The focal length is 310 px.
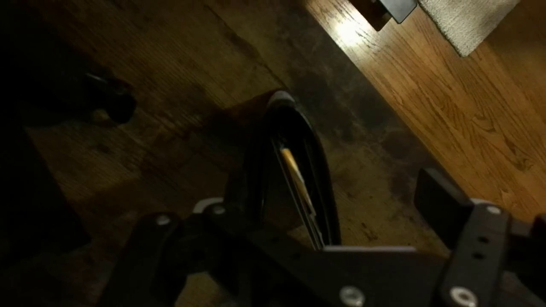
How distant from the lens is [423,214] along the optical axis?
0.507ft

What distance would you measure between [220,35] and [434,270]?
200mm

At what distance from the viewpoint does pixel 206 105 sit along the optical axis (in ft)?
0.77

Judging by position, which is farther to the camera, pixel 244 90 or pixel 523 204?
pixel 523 204

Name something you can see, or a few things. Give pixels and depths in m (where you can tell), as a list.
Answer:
- yellowish strip (294, 169): 0.231 m
- worktop (358, 213): 0.276 m
- wallet (315, 170)

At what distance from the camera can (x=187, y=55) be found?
22.5 centimetres

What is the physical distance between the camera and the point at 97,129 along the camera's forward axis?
0.752 ft

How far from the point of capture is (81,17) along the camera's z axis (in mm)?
211

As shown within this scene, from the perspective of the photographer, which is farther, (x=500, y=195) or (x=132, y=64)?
(x=500, y=195)

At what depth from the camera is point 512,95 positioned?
114.7 centimetres

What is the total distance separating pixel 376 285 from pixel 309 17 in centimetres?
20.3

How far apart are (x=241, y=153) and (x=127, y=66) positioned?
10.3 centimetres

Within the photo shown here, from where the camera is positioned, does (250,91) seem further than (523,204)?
No

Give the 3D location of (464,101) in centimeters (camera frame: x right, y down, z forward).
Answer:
(68.0, -18.9, 112.4)

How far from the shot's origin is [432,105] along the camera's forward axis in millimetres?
1110

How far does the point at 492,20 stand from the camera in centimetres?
105.4

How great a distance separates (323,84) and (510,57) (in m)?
1.21

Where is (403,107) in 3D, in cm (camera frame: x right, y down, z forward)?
(45.1, -16.5, 109.6)
